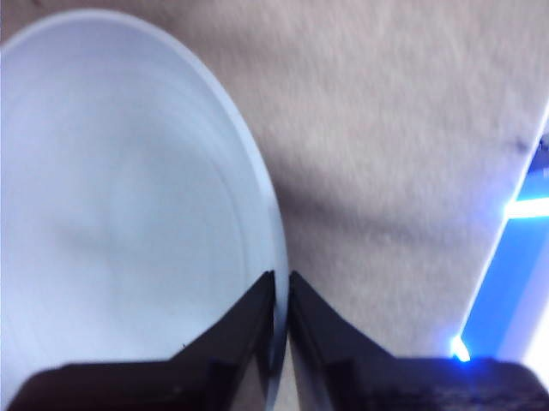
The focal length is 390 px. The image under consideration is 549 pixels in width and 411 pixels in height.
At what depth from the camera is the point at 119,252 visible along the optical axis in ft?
0.651

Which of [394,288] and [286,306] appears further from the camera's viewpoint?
[394,288]

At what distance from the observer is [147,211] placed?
7.55 inches

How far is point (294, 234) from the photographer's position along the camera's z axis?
18.7 cm

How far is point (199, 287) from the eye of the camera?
18.4 cm

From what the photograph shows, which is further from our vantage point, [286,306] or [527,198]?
[527,198]

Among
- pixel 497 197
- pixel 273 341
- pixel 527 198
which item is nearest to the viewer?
pixel 273 341

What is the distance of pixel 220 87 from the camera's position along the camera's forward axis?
0.170 metres

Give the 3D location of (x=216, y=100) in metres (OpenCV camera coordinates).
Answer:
(-0.028, -0.045, 0.167)

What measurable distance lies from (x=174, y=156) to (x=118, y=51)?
5.0 centimetres

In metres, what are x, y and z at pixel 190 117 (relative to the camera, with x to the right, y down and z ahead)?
(-0.040, -0.039, 0.172)

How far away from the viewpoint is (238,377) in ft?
0.245

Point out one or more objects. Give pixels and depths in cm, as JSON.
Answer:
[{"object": "blue plate", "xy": [111, 214], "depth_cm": 19.7}]

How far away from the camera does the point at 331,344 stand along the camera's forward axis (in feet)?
0.276

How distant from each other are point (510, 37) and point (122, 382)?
0.659 feet

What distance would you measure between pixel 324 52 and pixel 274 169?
0.199ft

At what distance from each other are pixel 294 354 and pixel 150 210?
0.369 feet

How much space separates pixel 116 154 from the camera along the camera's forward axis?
0.625 feet
